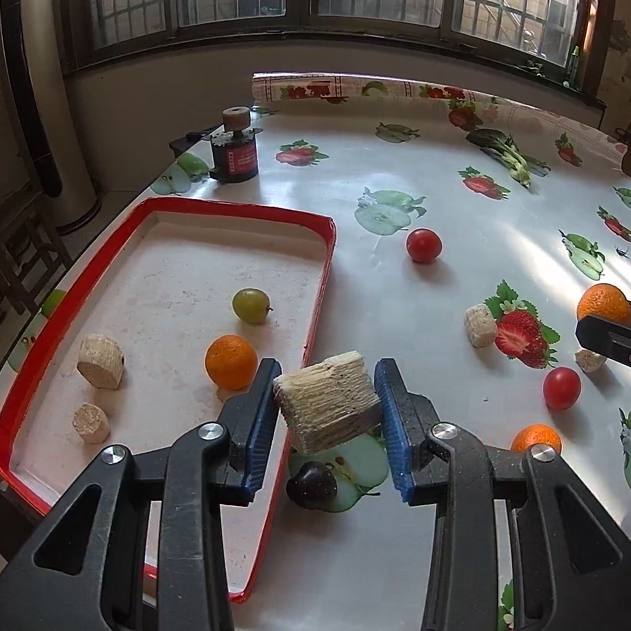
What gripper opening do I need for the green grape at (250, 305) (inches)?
About 1.1 in
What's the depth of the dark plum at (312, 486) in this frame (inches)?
About 6.1 in
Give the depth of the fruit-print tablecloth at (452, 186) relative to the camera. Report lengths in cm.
About 41.8 cm
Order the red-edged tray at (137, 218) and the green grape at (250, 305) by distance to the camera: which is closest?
The green grape
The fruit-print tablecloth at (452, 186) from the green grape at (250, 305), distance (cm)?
About 32.3 cm
